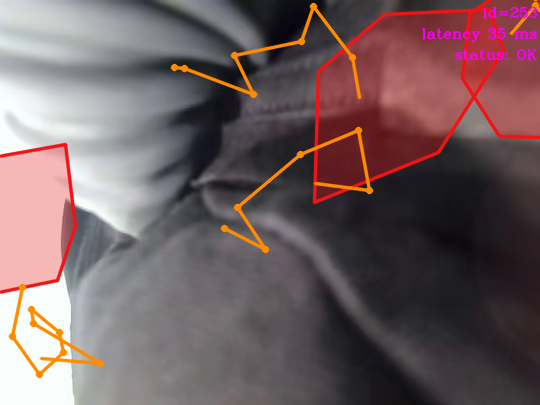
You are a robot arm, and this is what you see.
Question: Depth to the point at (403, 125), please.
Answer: The depth is 65 mm.

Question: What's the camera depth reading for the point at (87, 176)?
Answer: Its depth is about 72 mm.

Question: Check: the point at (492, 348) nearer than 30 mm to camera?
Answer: no

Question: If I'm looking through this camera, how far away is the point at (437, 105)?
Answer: 63 mm or so.

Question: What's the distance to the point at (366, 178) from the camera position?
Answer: Maybe 62 mm.

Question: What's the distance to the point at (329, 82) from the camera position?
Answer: I'd say 63 mm.

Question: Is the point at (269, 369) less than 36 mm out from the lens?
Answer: no

